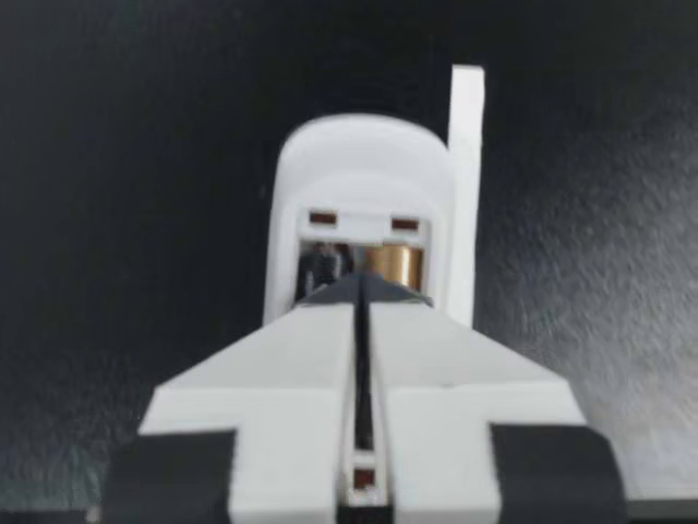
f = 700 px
| straight-line distance the spot at (x=659, y=187) to the thin white strip at (x=468, y=164) | 5.3 centimetres |
| remote visible | 1 |
| depth of the spot at (x=229, y=436) | 6.1 centimetres |
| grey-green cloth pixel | grey-green cloth not visible |
| depth to the spot at (x=109, y=377) | 18.4 centimetres |
